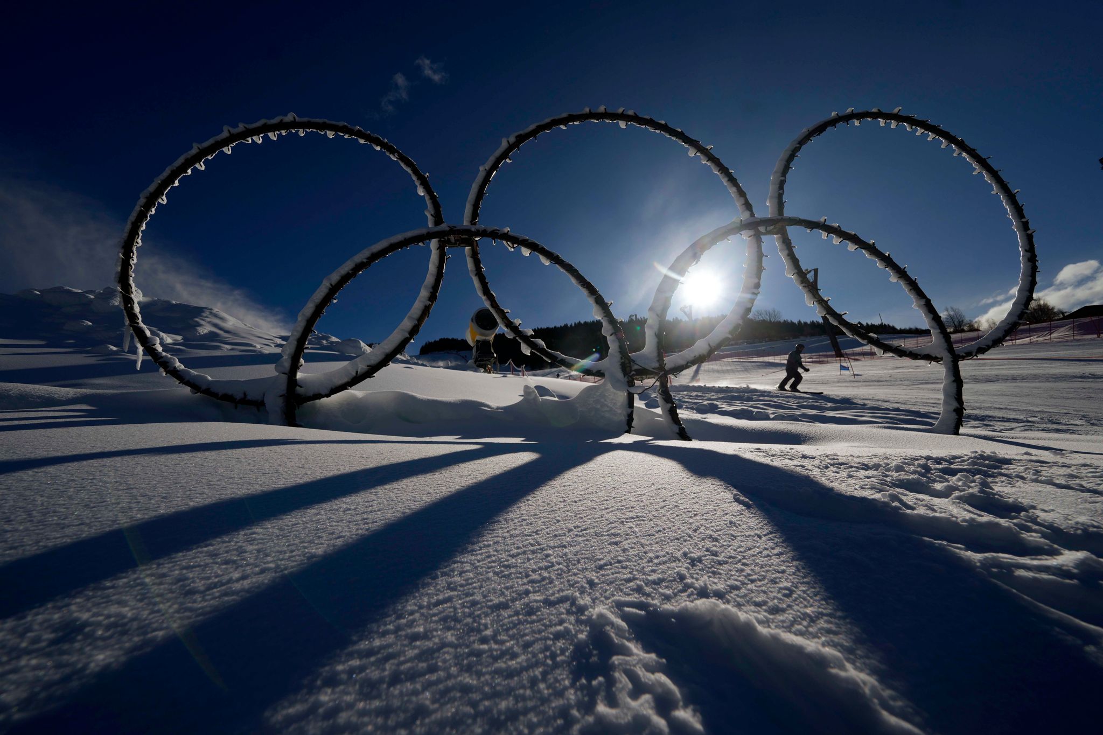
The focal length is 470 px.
### What distance is the olympic rings sculpture from the camera at?
Around 3.03 meters.

### At what distance from the camera does the snow-covered metal ring @ (385, 350) appear?
Maybe 2.99 meters.

### How far is the spot at pixel (238, 407) from me, looking through this camera?
The spot at pixel (238, 407) sits about 2.92 meters away.

### Give an estimate of the distance between the snow-covered metal ring @ (385, 350) and the olympic rings sculpture @ (614, 338).
My estimate is 1.48 meters.

